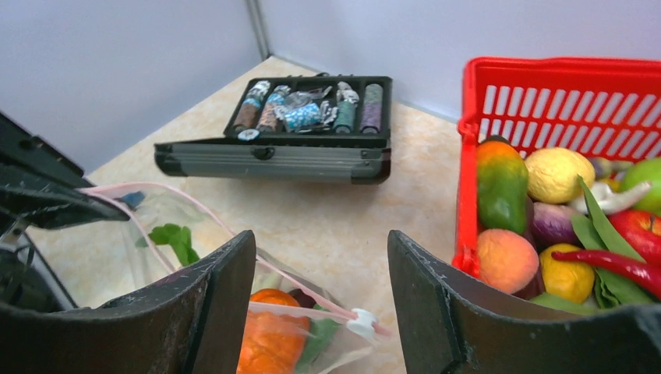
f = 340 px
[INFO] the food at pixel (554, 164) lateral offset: right by 27.4 centimetres
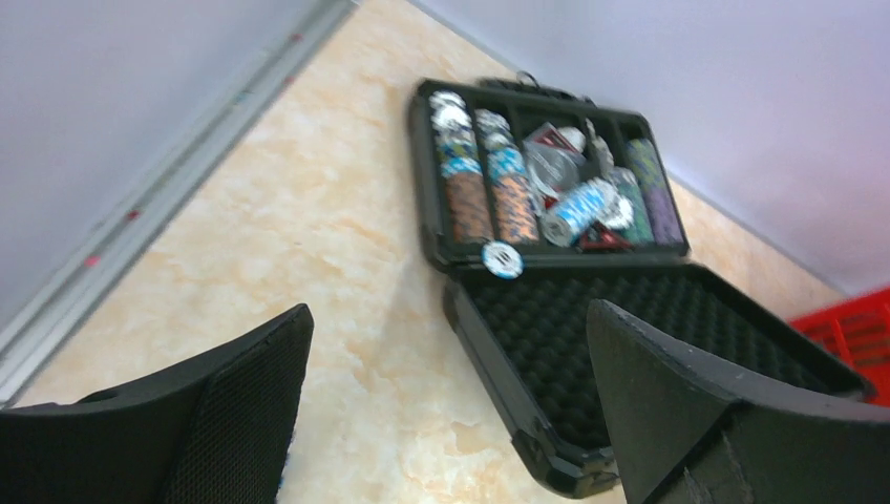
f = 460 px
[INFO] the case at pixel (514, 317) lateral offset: right by 5.6 centimetres
